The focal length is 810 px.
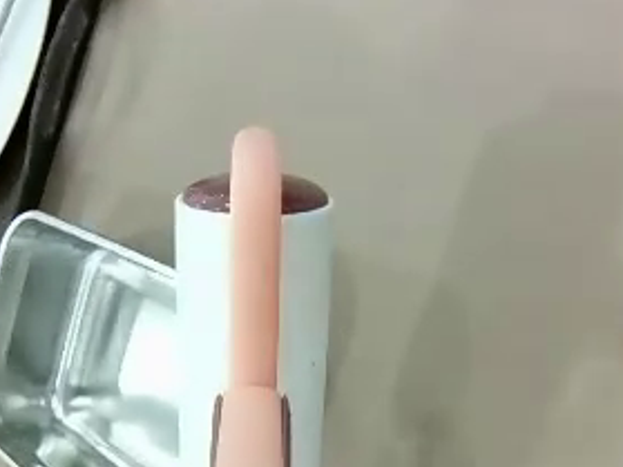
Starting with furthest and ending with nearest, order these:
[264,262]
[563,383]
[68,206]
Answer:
[68,206], [563,383], [264,262]

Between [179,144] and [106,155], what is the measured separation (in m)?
0.064

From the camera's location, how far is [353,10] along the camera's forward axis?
358 mm

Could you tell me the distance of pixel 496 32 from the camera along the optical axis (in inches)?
12.20

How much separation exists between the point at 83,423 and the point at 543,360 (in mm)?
269

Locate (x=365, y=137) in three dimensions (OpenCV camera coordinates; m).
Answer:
(0.023, -0.041, 0.342)

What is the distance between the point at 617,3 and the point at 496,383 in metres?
0.147

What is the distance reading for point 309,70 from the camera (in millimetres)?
369

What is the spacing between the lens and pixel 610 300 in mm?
262

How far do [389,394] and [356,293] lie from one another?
44mm

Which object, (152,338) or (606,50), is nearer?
(606,50)

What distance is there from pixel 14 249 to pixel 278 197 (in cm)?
27.1

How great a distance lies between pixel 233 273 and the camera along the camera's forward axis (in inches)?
7.12

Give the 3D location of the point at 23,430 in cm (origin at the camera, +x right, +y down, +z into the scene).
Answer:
(-15.8, 10.5, 41.5)

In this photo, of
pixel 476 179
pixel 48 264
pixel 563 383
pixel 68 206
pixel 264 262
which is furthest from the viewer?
pixel 68 206

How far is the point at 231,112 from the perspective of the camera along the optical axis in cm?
39.8

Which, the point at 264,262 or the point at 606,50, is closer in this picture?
the point at 264,262

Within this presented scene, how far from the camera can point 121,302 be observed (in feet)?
1.401

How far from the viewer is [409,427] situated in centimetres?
30.2

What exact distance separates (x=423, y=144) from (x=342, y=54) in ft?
0.210

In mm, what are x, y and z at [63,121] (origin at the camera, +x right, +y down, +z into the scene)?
(-155, -73, 496)

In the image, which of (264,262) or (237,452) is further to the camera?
(264,262)

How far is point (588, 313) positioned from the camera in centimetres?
26.6
